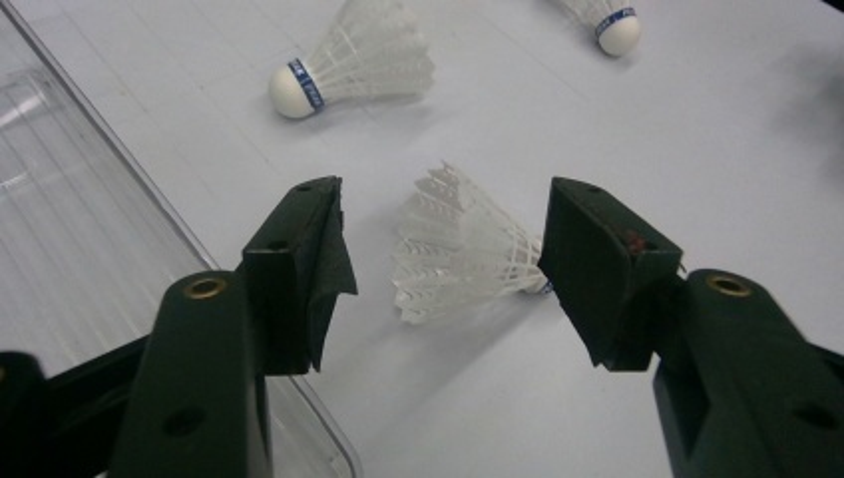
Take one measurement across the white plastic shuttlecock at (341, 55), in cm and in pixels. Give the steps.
Actual size ≈ 7.4 cm
Edge pixels: (280, 68), (422, 39)
Size in the image = √((422 − 280)² + (68 − 39)²) = 145 px
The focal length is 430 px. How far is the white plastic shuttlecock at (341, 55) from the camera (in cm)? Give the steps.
Distance = focal length × actual size ÷ size in the image = 430 × 7.4 ÷ 145 = 21.9 cm
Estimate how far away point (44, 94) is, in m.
0.213
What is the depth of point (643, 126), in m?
0.268
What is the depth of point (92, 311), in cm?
17.0
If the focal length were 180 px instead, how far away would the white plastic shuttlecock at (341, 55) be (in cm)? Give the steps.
Distance = focal length × actual size ÷ size in the image = 180 × 7.4 ÷ 145 = 9.2 cm
